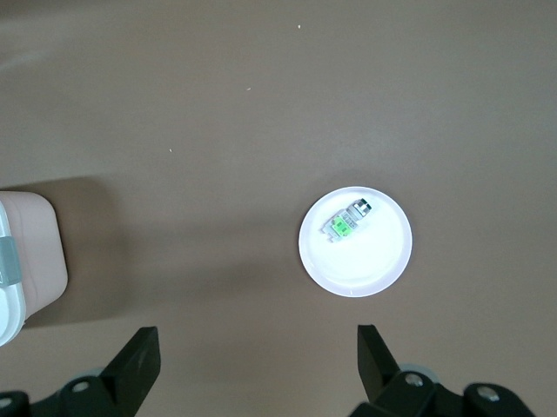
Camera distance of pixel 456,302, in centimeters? 57.1 cm.
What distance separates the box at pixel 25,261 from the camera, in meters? 0.486 m.
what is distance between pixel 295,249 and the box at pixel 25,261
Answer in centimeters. 40.7 cm.
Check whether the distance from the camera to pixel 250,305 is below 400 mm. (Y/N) N.
